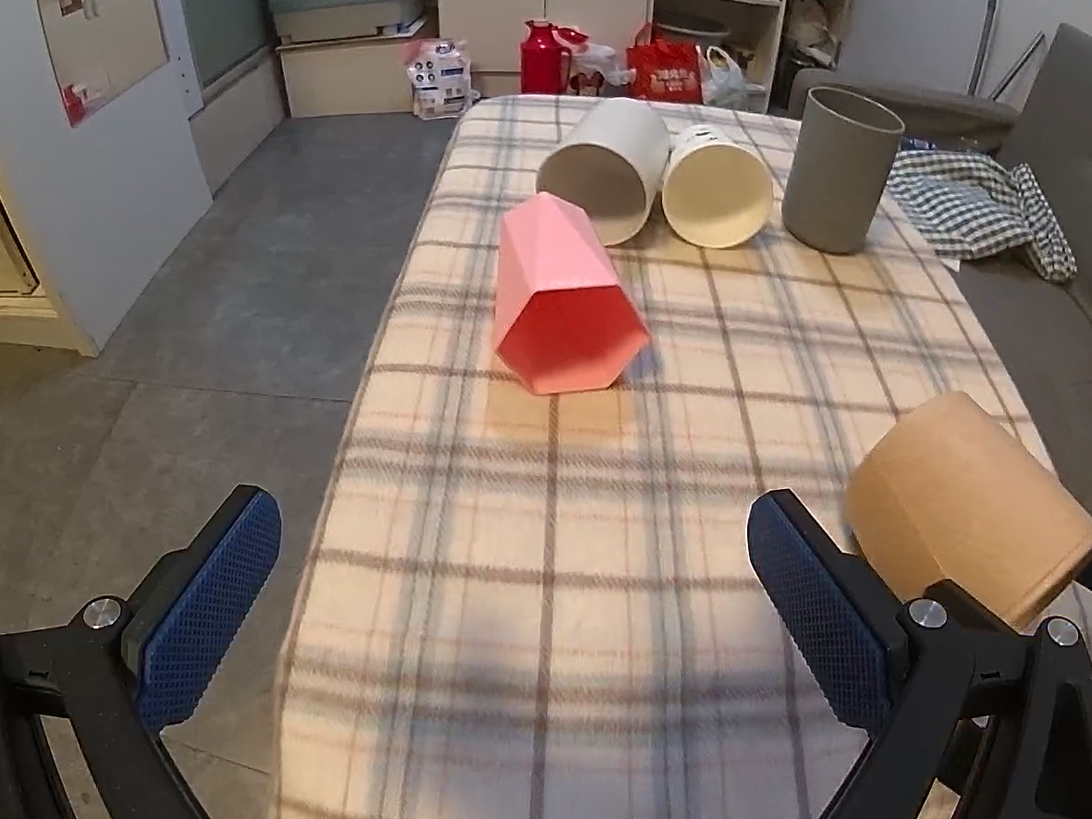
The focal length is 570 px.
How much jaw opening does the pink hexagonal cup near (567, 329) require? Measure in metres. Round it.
0.06 m
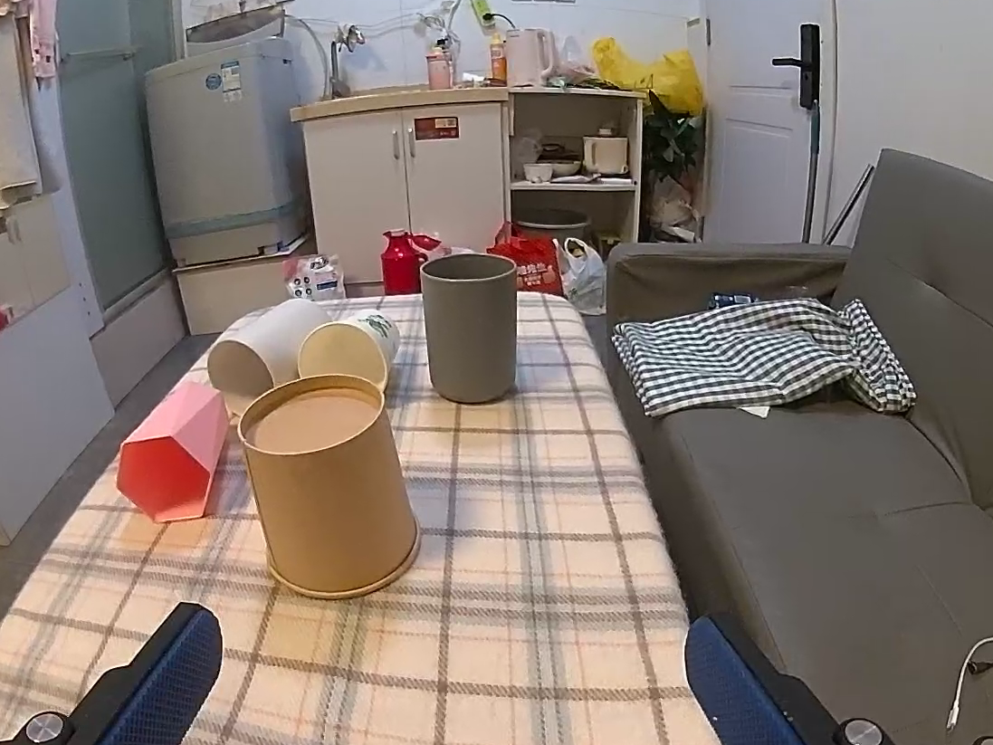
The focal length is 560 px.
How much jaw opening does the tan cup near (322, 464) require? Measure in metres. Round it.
0.07 m
